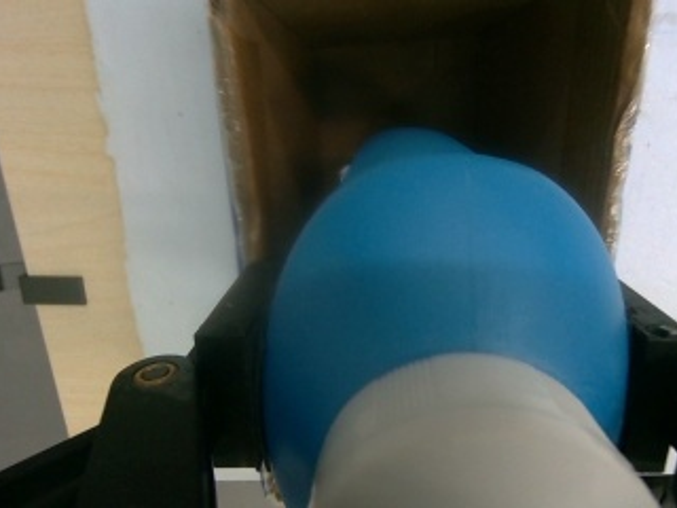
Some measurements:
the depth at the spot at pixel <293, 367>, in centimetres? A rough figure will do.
7 cm
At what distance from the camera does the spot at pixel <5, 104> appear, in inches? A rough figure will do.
12 in
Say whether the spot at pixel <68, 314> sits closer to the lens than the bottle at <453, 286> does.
nope
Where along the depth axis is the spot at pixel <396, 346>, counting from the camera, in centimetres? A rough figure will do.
6 cm
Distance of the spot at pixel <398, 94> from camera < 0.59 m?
yep
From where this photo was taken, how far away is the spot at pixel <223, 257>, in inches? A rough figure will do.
12 in
